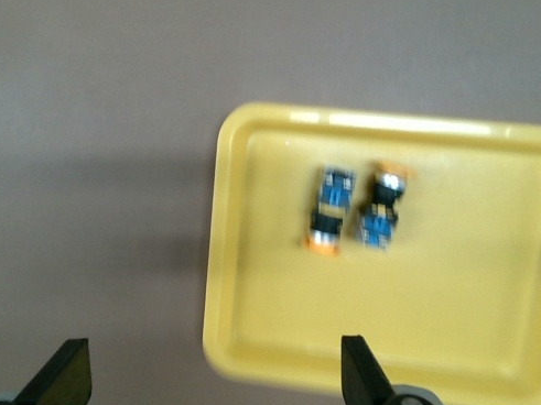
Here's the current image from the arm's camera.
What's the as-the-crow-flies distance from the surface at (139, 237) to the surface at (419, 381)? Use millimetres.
310 mm.
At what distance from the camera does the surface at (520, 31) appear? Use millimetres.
385 mm.
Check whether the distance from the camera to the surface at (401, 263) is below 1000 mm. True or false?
True.
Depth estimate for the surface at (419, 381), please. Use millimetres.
422 mm.
